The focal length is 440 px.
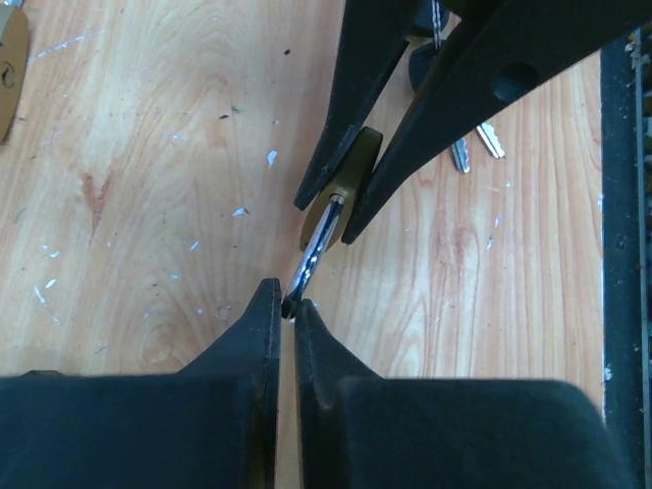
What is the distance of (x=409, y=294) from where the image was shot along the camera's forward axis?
0.17 meters

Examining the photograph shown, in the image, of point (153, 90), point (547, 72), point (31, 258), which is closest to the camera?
point (547, 72)

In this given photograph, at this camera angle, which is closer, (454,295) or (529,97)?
(454,295)

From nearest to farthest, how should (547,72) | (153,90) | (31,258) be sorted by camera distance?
(547,72) < (31,258) < (153,90)

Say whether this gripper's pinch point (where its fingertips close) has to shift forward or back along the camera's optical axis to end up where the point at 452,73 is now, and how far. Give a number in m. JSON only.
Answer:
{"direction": "back", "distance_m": 0.054}

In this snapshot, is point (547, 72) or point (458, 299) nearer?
point (547, 72)

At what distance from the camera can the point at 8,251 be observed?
156 millimetres

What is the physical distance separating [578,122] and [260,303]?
160mm

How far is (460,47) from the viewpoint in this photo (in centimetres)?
9.2

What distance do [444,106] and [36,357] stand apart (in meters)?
0.15

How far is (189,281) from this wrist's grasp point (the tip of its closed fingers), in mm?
42

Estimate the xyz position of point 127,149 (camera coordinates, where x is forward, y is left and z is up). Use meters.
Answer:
(0.170, 0.079, 0.038)

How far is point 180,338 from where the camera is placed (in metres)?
0.16

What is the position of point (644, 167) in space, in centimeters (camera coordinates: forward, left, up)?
(20.6, -14.2, 3.4)

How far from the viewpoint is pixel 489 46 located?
0.284 feet

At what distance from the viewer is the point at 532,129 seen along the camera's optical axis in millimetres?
193

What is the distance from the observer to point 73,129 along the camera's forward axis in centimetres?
17.0

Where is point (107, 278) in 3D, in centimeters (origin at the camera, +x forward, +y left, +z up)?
(15.8, 8.1, -1.3)

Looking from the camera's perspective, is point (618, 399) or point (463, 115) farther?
point (618, 399)

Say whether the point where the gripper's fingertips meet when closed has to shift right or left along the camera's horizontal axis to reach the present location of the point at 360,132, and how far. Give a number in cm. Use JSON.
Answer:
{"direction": "right", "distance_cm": 2.1}

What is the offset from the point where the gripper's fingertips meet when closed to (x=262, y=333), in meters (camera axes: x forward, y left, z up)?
(-0.045, 0.004, -0.001)

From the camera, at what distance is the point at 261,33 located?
0.622ft

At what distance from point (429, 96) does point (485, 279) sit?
3.73 inches

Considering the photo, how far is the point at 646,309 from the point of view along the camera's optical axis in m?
0.19

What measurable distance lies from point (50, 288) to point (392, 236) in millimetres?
130

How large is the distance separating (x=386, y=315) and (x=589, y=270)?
84 mm

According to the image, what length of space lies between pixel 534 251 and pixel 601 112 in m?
0.08
